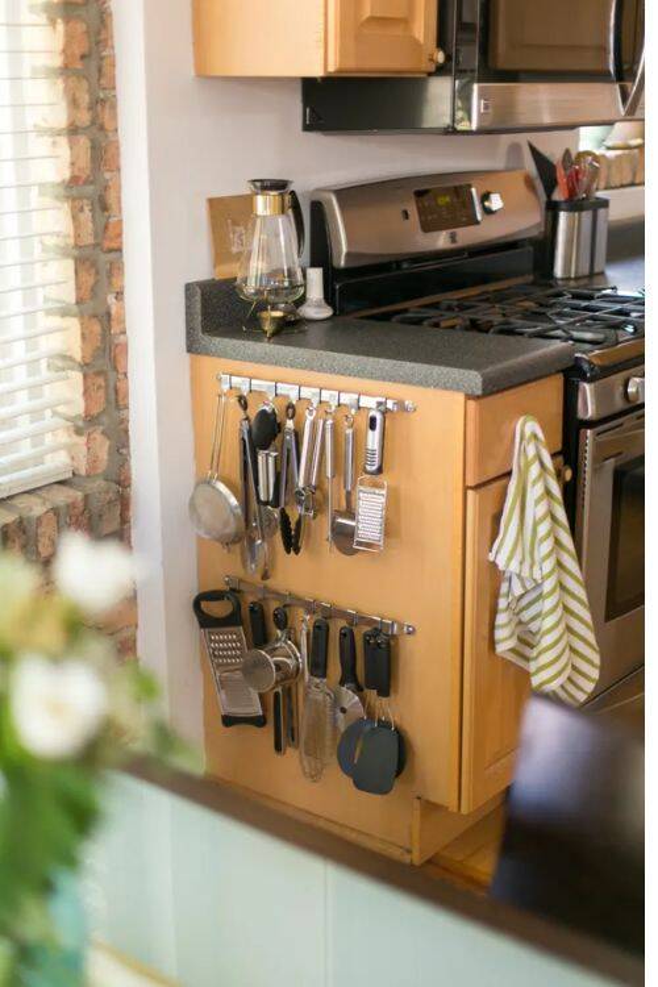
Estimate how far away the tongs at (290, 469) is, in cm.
257.0
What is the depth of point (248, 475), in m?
2.66
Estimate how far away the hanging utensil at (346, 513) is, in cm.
252.5
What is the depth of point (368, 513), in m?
2.47
